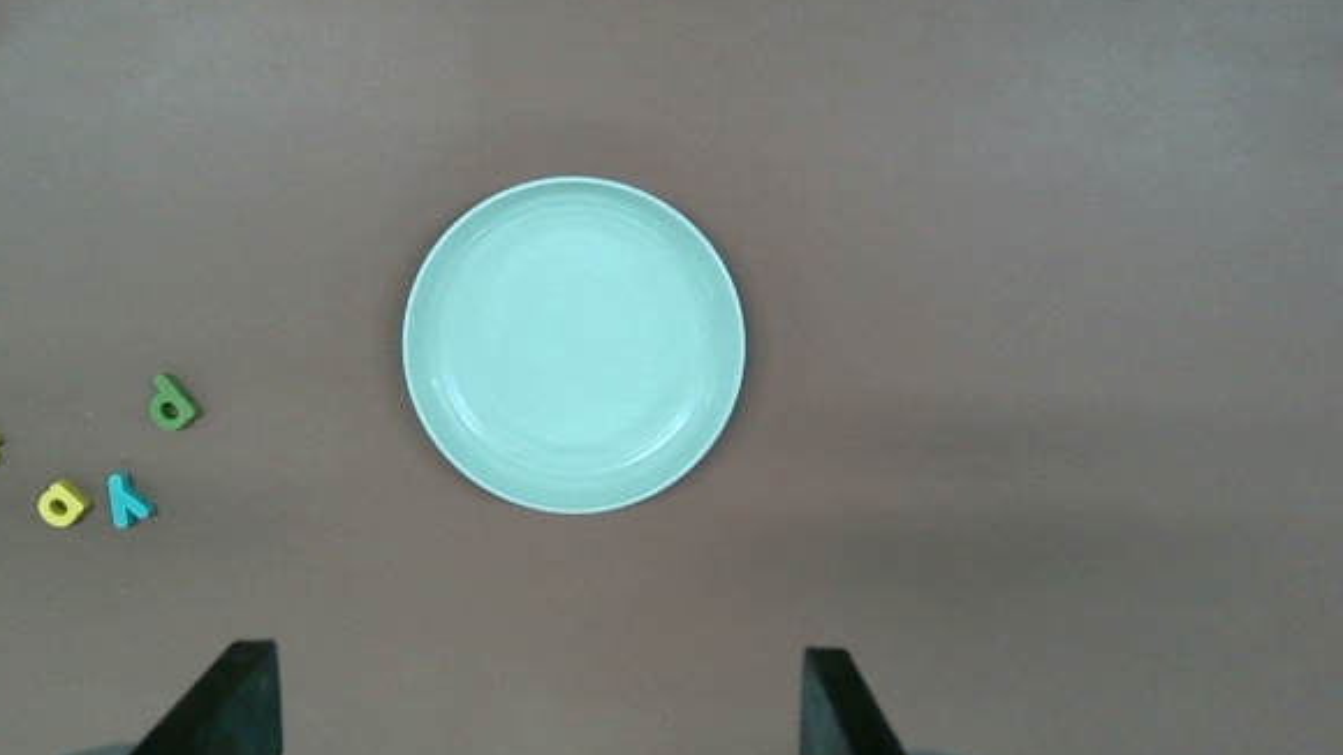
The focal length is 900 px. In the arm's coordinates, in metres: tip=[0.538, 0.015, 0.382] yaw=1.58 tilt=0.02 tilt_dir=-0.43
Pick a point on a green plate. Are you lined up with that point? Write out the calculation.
Green plate: pixel (575, 343)
Going straight down, the gripper lands at: (588, 357)
Gap right in the picture ≈ -0.008 m
Gap up in the picture ≈ 0.008 m
Picture right, in the arm's axes = (cos(yaw), sin(yaw)) = (cos(1.58), sin(1.58)) = (-0.009, 1.000)
Picture up, in the arm's axes = (-sin(yaw), cos(yaw)) = (-1.000, -0.009)
Move = gap right × picture right + gap up × picture up = -0.008 × (-0.009, 1.000) + 0.008 × (-1.000, -0.009) = (-0.008, -0.008) m
New position = tip + move = (0.538, 0.015) + (-0.008, -0.008) = (0.530, 0.007) m
Length of the move = √((-0.008)² + (-0.008)²) = 0.011 m
Lined up (within 0.02 m)? 0.011 < 0.02, so yes
